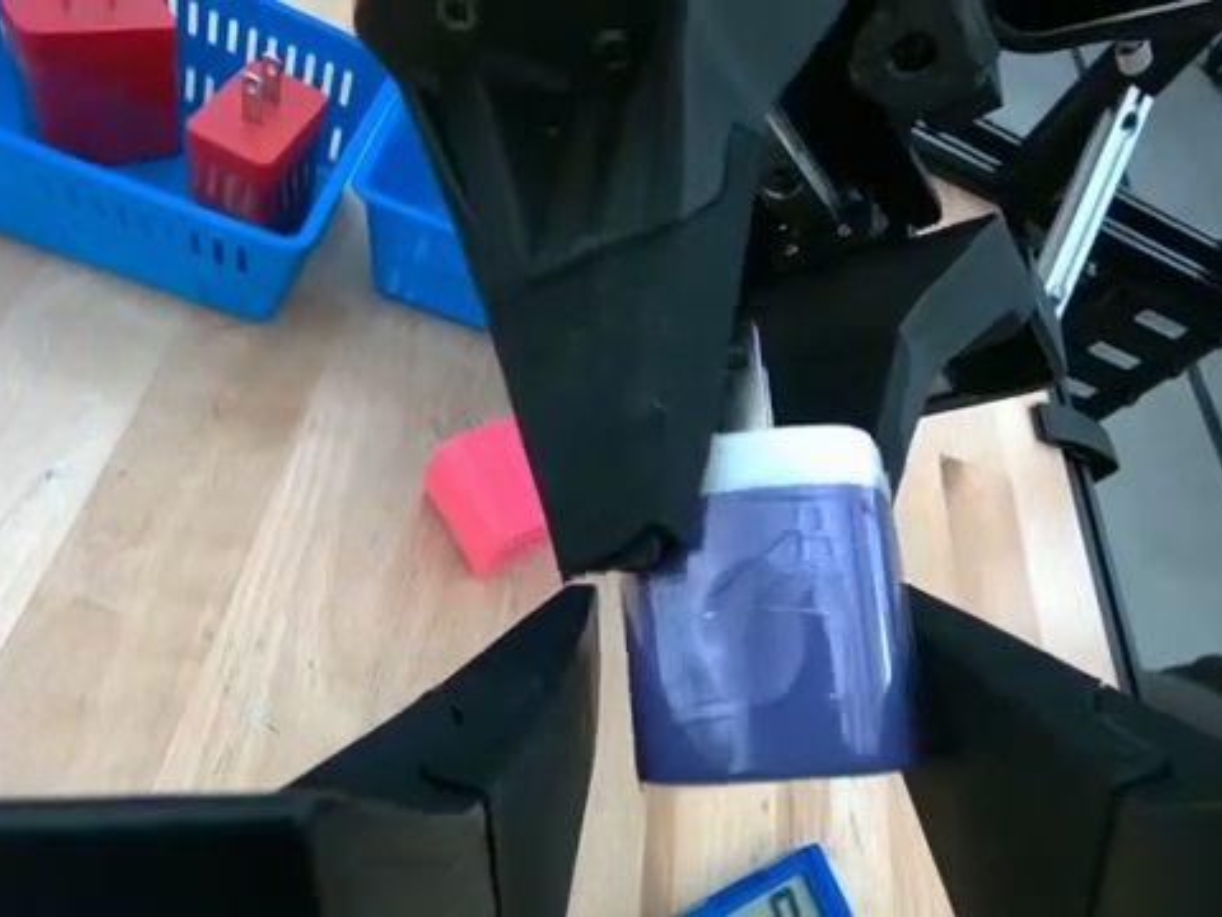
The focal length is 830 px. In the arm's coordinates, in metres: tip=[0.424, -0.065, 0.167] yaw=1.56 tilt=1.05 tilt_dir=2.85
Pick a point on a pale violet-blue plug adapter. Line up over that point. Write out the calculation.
Pale violet-blue plug adapter: pixel (762, 625)
Going straight down, the gripper lands at: (440, 856)
Offset right in the picture ≈ -0.009 m (as if seen from straight overhead; perspective puts the point's pixel right of the landing spot)
Offset up in the picture ≈ -0.013 m (as if seen from straight overhead; perspective puts the point's pixel above the landing spot)
Picture right, in the arm's axes = (cos(yaw), sin(yaw)) = (cos(1.56), sin(1.56)) = (0.011, 1.000)
Picture up, in the arm's axes = (-sin(yaw), cos(yaw)) = (-1.000, 0.011)
Move = offset right × picture right + offset up × picture up = -0.009 × (0.011, 1.000) + (-0.013) × (-1.000, 0.011) = (0.013, -0.009) m
New position = tip + move = (0.424, -0.065) + (0.013, -0.009) = (0.437, -0.074) m
Length of the move = √(0.013² + (-0.009)²) = 0.016 m
Lined up to begin with (within 0.02 m)? 0.016 < 0.02, so yes
